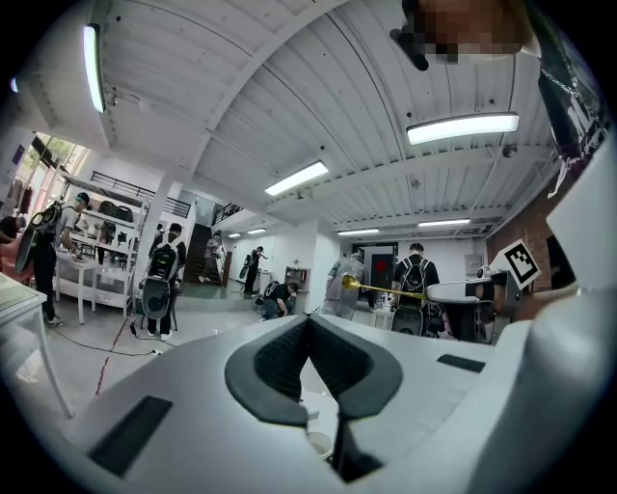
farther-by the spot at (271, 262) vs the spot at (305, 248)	0.71 metres
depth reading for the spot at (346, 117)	1.31 metres
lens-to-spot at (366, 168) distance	2.09 metres
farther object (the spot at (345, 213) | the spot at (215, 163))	the spot at (345, 213)
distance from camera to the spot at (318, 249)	4.16 metres
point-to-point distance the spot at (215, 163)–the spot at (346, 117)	2.38 metres
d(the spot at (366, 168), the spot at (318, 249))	2.56 metres
